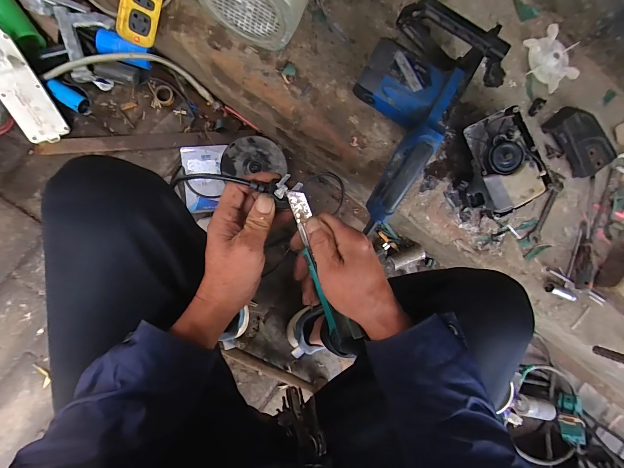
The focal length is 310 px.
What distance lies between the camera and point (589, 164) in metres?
0.718

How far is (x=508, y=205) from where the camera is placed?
0.645 metres

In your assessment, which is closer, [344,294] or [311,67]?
[344,294]

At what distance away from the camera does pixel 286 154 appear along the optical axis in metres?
0.779

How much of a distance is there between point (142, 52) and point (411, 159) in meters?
0.595

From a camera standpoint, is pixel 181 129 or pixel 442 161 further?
pixel 181 129

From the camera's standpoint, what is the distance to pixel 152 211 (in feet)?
0.976

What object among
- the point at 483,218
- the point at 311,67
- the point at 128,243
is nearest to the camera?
the point at 128,243

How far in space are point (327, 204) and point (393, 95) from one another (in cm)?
31.8

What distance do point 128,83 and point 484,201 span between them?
79.5 cm

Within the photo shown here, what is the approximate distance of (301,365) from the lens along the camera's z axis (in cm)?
79.1

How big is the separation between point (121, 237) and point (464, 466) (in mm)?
357

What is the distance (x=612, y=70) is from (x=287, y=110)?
2.531ft

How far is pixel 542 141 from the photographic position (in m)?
0.709

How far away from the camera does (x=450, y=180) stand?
0.670m

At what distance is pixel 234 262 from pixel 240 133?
0.530m

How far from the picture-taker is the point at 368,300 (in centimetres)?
29.1

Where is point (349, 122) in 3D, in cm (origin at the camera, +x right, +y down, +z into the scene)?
(7.5, -22.5, 63.3)

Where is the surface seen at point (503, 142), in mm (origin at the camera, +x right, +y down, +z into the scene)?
(383, -182, 629)

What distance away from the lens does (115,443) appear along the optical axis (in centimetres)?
25.1

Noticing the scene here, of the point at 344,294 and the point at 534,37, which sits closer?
the point at 344,294

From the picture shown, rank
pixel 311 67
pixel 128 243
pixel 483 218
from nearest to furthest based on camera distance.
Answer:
pixel 128 243 < pixel 311 67 < pixel 483 218

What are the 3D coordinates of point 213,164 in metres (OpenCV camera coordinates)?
(-0.232, -0.163, 0.741)
